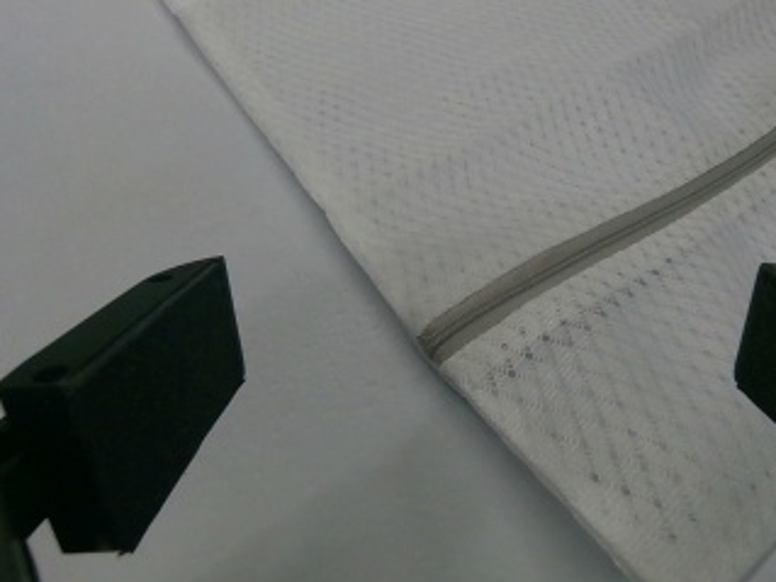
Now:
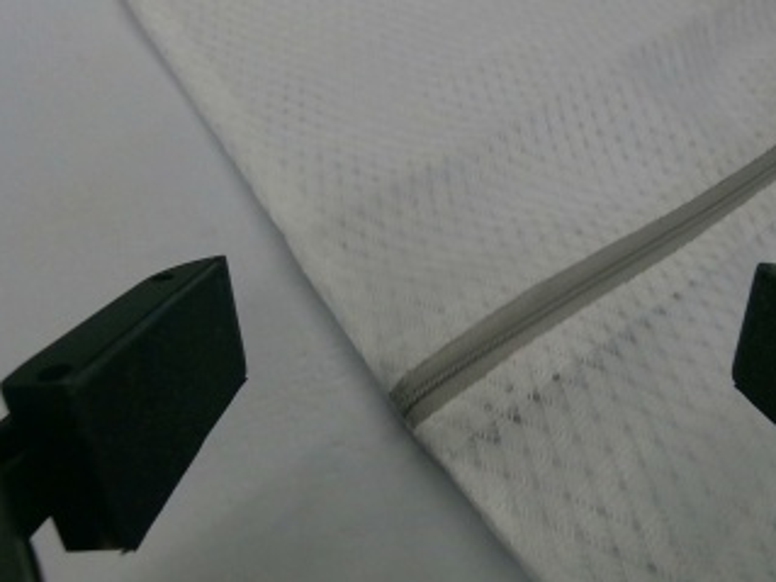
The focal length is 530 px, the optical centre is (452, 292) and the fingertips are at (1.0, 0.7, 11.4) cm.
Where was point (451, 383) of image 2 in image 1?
[471, 327]
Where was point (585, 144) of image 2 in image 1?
[587, 139]
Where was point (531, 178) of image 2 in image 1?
[539, 168]
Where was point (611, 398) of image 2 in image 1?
[610, 337]
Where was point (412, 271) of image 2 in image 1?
[436, 240]
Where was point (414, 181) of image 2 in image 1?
[437, 169]
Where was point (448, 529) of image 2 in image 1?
[470, 448]
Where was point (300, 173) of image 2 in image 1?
[337, 162]
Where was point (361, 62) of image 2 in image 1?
[388, 72]
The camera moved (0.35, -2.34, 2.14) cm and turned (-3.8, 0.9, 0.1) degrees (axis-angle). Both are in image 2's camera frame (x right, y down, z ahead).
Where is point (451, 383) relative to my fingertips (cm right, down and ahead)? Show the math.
In image 1: (471, 327)
Lens distortion: small
Without the rotation = (471, 327) rotated by (3.8, -0.9, -0.1) degrees = (463, 292)
Parallax in y = 292 − 383 = -91 px
Pixels from centre = 292 − 292 = 0 px
Depth = (focal length × move down − pixels from centre × move ahead) ÷ parallax = (530 × (-2.34) − 0 × 2.14) ÷ (-91) = (-1240.2 − 0) ÷ (-91) = -1240.2 ÷ (-91) = 13.6 cm
Right of the camera = (x − centre x) × depth ÷ focal length = (451 − 452) × 13.6 ÷ 530 = 0.0 cm
Down from the camera = (y − centre y) × depth ÷ focal length = (383 − 292) × 13.6 ÷ 530 = 2.3 cm
From the fingertips = (right, down, depth) − fingertips = (0.0, 2.3, 13.6) − (1.0, 0.7, 11.4) = (-1.0, 1.6, 2.2) cm
Would the fingertips close on that exact spot? no
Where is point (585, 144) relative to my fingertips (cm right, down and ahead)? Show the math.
In image 1: (587, 139)
Lens distortion: small
Without the rotation = (587, 139) rotated by (3.8, -0.9, -0.1) degrees = (581, 101)
Parallax in y = 101 − 144 = -43 px
Pixels from centre = 101 − 292 = -191 px
Depth = (focal length × move down − pixels from centre × move ahead) ÷ parallax = (530 × (-2.34) − (-191) × 2.14) ÷ (-43) = (-1240.2 − (-408.74)) ÷ (-43) = -831.46 ÷ (-43) = 19.3 cm
Right of the camera = (x − centre x) × depth ÷ focal length = (585 − 452) × 19.3 ÷ 530 = 4.8 cm
Down from the camera = (y − centre y) × depth ÷ focal length = (144 − 292) × 19.3 ÷ 530 = -5.4 cm
From the fingertips = (right, down, depth) − fingertips = (4.8, -5.4, 19.3) − (1.0, 0.7, 11.4) = (3.8, -6.1, 7.9) cm
Would the fingertips close on that exact spot? no
